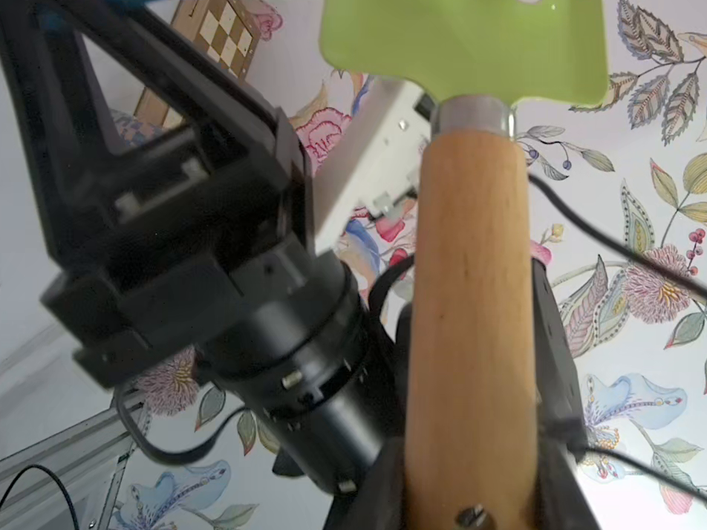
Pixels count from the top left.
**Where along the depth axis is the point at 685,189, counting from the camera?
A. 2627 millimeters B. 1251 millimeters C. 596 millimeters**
C.

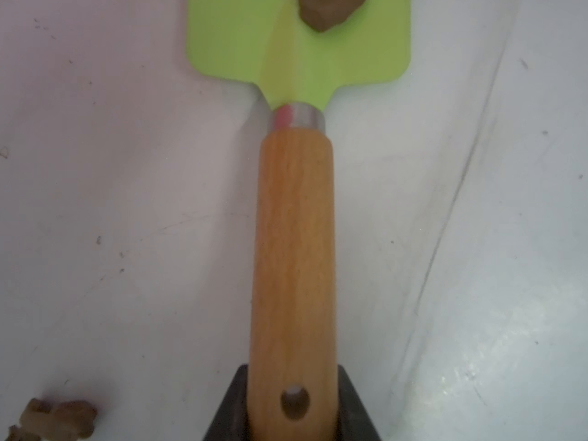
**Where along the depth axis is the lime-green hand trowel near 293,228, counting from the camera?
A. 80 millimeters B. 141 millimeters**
A.

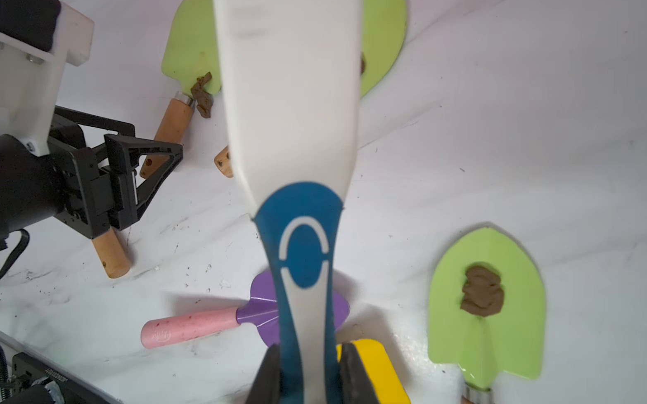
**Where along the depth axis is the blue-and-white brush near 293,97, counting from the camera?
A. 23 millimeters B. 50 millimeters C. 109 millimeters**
B.

